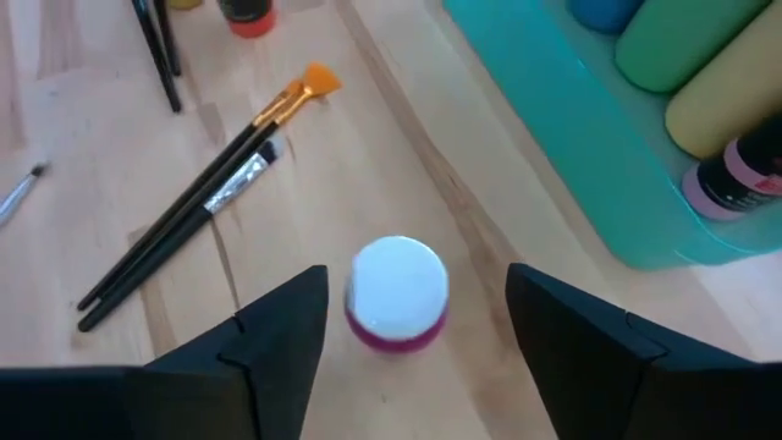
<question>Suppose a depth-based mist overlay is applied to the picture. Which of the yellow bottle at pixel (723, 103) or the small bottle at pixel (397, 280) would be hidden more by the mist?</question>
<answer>the yellow bottle</answer>
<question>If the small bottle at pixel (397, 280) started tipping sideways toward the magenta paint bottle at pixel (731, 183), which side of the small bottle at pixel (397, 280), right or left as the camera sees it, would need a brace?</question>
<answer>right</answer>
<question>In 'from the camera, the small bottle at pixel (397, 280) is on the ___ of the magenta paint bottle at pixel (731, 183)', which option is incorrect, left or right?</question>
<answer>right</answer>
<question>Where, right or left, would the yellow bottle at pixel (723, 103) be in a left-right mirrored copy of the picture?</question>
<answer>left</answer>
